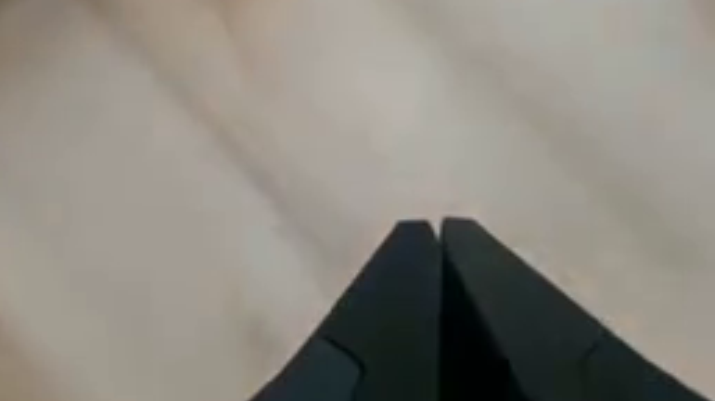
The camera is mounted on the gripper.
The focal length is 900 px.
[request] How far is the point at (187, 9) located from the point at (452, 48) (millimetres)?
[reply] 77 mm
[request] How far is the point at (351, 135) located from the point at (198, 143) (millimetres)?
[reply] 43 mm
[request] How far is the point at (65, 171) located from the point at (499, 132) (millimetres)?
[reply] 121 mm
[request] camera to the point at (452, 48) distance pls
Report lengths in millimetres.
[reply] 255 mm
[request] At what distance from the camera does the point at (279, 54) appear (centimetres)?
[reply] 25.6 cm
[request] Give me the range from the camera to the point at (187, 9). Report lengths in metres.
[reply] 0.259 m
